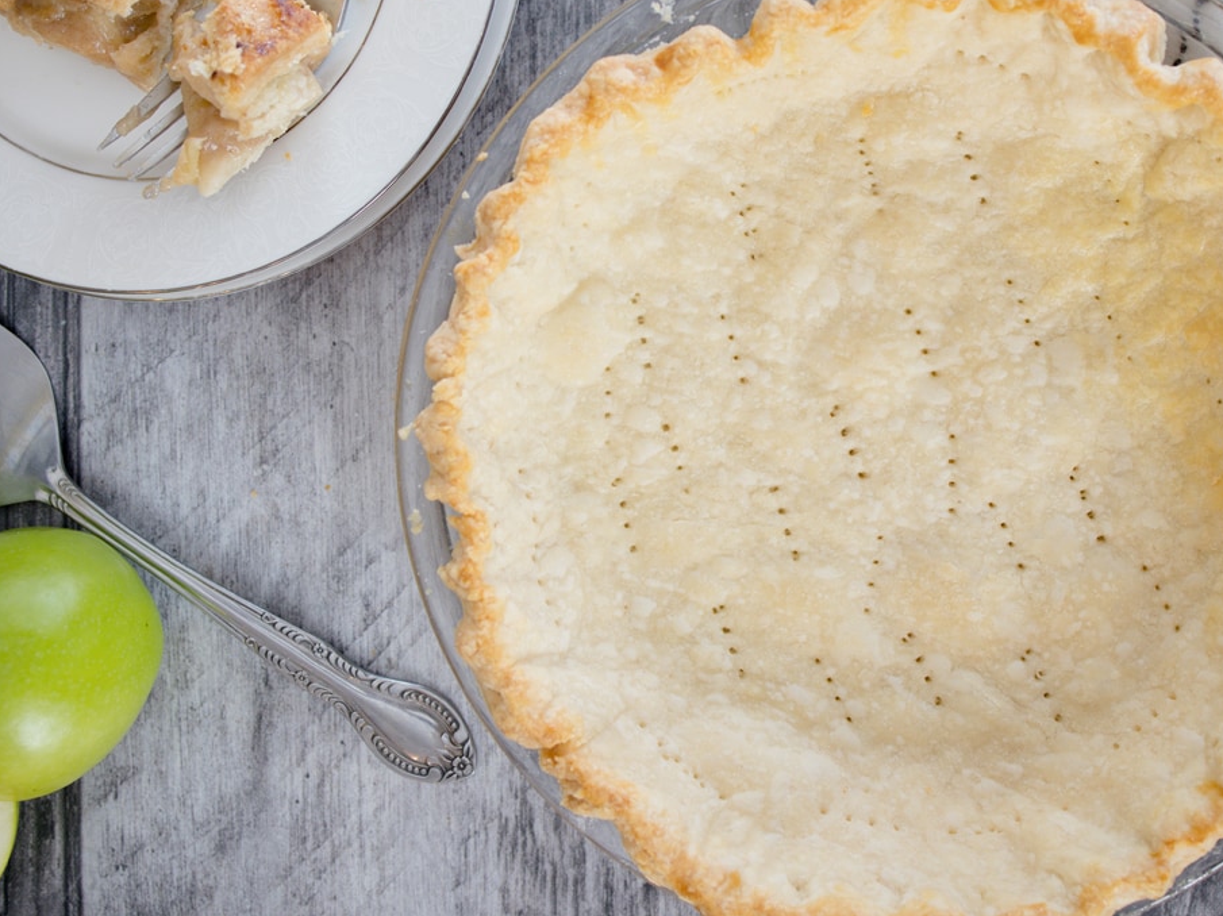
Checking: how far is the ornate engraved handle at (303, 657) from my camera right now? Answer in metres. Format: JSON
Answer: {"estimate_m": 0.375}
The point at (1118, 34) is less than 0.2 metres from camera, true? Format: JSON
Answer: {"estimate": false}
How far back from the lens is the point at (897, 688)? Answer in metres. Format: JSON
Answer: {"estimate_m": 0.339}
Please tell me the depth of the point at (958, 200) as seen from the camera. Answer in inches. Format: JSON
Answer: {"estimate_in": 13.1}
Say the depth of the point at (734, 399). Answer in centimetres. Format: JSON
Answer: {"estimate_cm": 34.1}
